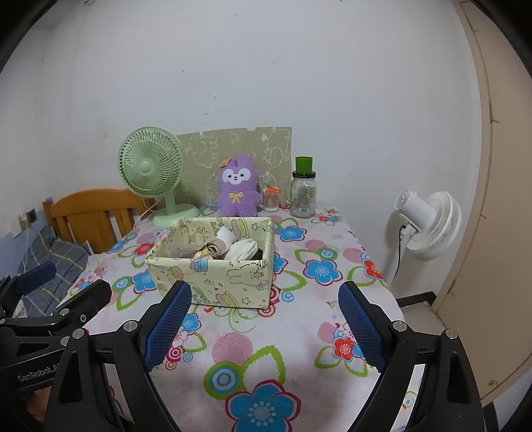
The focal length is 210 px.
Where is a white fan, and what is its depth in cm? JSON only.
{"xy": [433, 219], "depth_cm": 55.7}
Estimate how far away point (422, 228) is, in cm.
59.4
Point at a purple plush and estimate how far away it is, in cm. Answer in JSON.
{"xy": [239, 197], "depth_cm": 62.2}
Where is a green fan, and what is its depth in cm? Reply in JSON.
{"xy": [150, 155], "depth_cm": 47.6}
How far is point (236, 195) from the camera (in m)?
0.622
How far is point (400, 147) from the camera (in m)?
0.651
